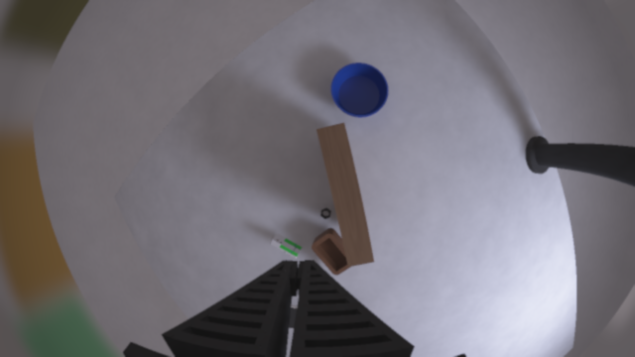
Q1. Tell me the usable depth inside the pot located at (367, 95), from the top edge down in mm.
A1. 40 mm

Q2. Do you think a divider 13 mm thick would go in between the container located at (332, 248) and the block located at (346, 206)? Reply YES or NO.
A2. YES

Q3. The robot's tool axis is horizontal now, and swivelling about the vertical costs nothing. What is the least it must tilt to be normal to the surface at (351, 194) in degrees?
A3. 90°

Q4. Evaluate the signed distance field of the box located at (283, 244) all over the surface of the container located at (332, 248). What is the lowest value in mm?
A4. 29 mm

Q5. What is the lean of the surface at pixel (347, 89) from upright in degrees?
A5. 90°

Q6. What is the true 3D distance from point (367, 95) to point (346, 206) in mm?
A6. 247 mm

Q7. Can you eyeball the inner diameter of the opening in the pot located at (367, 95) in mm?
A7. 98 mm

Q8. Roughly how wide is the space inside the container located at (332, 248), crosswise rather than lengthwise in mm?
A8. 35 mm

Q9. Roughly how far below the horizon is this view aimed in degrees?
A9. 80°

